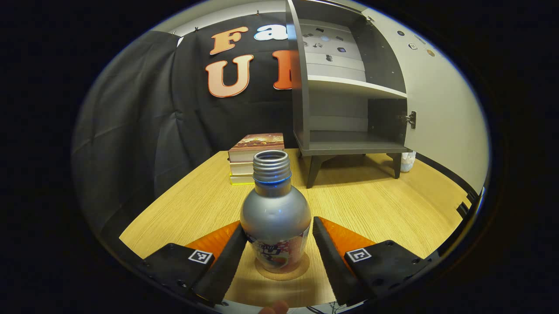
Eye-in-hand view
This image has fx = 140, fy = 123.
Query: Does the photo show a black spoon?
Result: no
Query: Give a pixel on a pale shelf, and its distance along the optical axis in inches.
Result: (345, 87), 12.4 inches
Query: Locate the light wooden table and estimate the distance from the camera (inches).
Result: (375, 204), 11.2 inches
